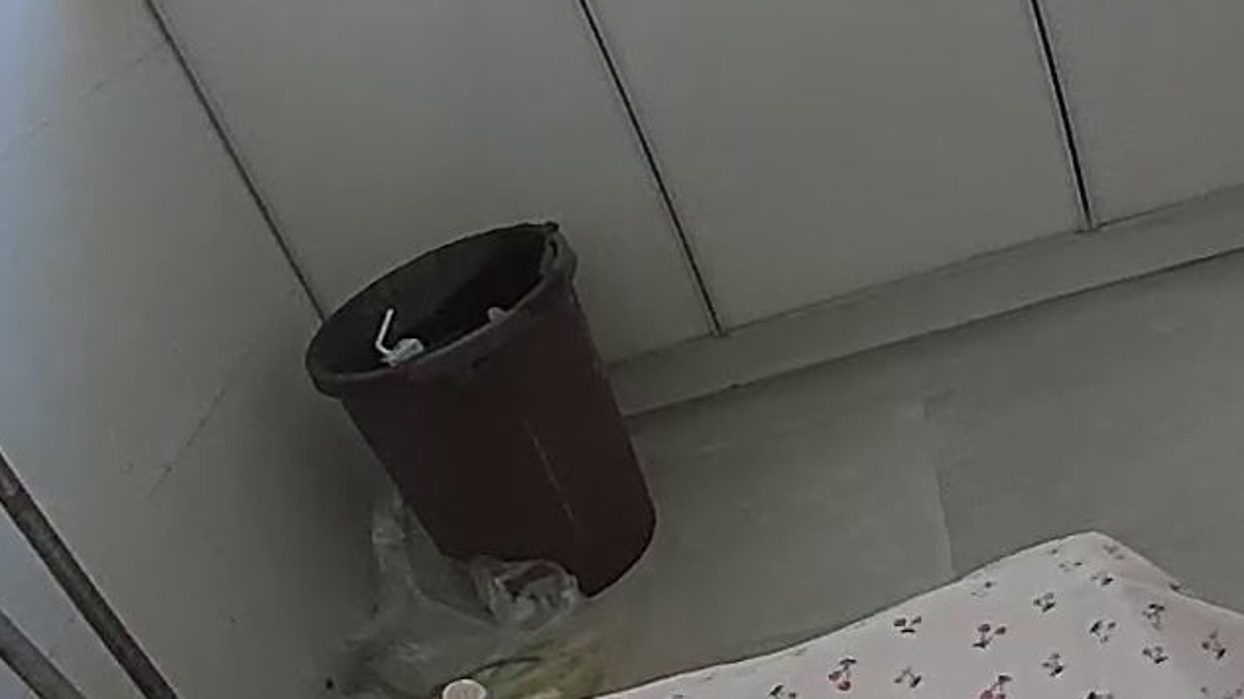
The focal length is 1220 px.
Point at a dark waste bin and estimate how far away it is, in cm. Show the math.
Position in the image: (500, 430)
Opposite edges: (380, 461), (611, 389)
Size in pixels = sqrt((611 - 380)^2 + (461 - 389)^2) = 242 px
True size ≈ 21.4 cm
Depth = focal length * true size / size in pixels = 1220 * 21.4 / 242 = 107.9 cm
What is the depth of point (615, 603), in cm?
110.7
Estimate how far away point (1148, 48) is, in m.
0.964
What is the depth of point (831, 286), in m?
1.188
